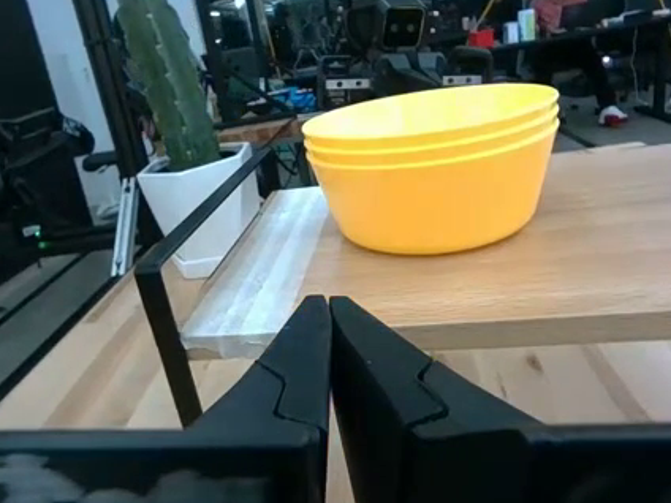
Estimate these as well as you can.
The depth of the surface at (11, 337) is 94 inches.
The range from the camera to the surface at (667, 5) is 148 inches.
Comparing the surface at (130, 206) and the surface at (363, 220), the more distant object is the surface at (130, 206).
distance from the surface at (448, 200) to the surface at (130, 206) is roughly 24 inches
The camera's distance to the surface at (448, 200) comes out to 8 inches.
From the surface at (345, 290) to the surface at (11, 337) it is 107 inches.
